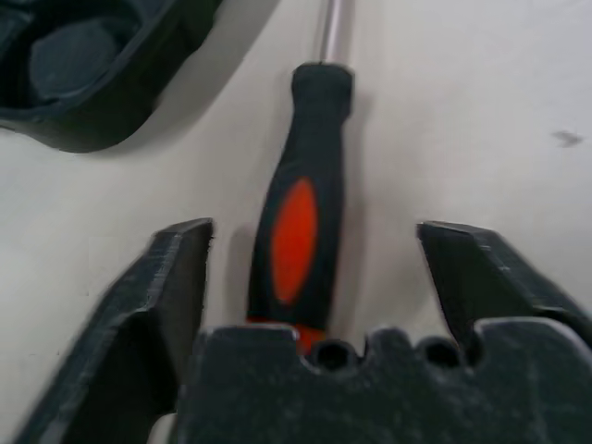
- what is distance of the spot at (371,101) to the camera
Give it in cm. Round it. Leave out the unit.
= 12
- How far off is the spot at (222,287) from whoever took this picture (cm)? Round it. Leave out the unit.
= 11
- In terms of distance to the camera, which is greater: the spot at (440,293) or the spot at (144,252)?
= spot at (440,293)
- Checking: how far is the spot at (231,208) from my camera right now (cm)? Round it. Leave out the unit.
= 11
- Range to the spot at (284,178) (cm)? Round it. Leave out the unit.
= 12
